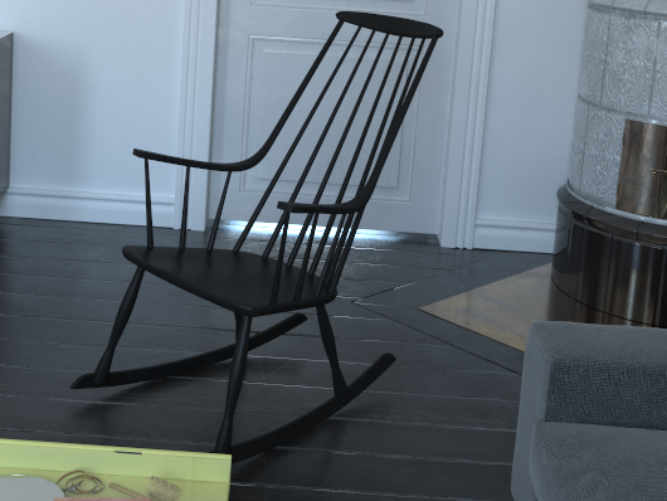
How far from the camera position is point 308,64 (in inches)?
167

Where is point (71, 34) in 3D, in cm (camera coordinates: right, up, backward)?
(-100, 81, -412)

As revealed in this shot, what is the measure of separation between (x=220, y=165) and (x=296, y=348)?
65cm

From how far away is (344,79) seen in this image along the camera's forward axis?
4259 mm

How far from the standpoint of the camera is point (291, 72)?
4.24 metres

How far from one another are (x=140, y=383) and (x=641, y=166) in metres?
1.76

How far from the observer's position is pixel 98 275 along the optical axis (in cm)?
382

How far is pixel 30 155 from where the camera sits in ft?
14.0

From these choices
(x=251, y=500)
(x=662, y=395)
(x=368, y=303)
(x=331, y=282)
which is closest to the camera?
(x=662, y=395)

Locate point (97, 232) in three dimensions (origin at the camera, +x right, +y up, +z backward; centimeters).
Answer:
(-90, 7, -424)

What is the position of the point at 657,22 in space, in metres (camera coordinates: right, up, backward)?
(1.04, 0.73, -3.53)

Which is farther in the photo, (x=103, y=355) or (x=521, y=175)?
(x=521, y=175)

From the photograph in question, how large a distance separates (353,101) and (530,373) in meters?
2.09

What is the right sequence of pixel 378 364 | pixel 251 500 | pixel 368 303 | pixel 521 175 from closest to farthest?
pixel 251 500 < pixel 378 364 < pixel 368 303 < pixel 521 175

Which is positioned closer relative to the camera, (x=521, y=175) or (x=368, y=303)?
(x=368, y=303)

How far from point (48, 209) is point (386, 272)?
1.35 meters

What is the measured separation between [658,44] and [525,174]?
92 cm

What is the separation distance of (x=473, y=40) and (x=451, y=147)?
42cm

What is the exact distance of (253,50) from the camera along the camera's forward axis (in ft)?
13.8

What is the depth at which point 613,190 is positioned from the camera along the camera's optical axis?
3.77m

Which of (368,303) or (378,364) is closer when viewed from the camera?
(378,364)

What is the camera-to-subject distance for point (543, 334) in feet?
7.75

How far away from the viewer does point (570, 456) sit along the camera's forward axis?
2.14m
